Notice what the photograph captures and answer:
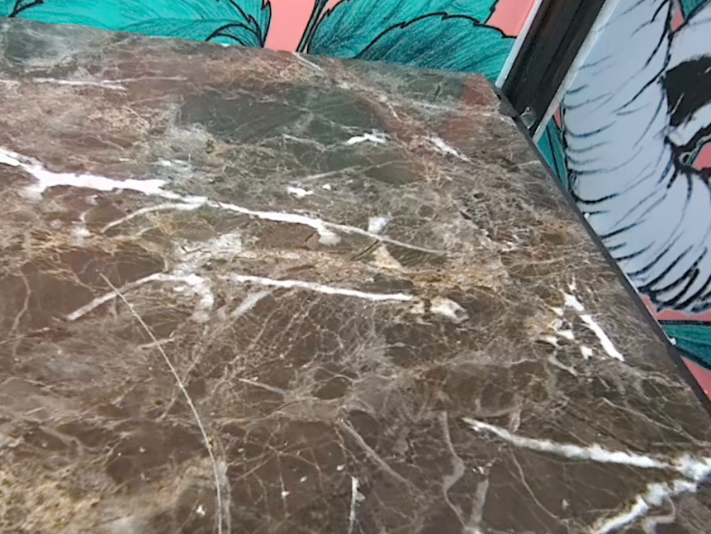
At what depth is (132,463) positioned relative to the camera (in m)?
0.163

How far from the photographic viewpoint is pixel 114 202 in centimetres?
24.3

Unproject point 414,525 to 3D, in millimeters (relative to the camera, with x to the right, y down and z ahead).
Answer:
(18, 79, 176)

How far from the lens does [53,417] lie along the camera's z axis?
0.543 ft

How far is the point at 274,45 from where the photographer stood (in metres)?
0.420

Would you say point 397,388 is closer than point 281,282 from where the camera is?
Yes

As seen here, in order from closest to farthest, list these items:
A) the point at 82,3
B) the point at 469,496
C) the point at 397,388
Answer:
the point at 469,496 → the point at 397,388 → the point at 82,3

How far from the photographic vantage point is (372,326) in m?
0.233

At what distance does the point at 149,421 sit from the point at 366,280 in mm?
114

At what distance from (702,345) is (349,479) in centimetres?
25.5

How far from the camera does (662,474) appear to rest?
220mm

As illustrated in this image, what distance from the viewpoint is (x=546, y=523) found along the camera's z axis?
0.191 meters

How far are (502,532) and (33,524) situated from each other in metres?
0.147

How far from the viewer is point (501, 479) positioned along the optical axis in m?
0.198

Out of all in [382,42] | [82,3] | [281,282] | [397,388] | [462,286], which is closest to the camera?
[397,388]

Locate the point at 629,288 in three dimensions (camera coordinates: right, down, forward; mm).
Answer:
(134, 13, 300)

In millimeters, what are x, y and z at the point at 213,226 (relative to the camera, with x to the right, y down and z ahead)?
(-65, -16, 250)

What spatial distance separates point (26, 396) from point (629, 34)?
1.390 feet

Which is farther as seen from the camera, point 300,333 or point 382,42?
point 382,42

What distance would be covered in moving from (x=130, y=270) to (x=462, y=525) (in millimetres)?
154

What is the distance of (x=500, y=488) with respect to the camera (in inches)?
7.70

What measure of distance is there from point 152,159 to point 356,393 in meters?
0.151

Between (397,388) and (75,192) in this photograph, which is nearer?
(397,388)
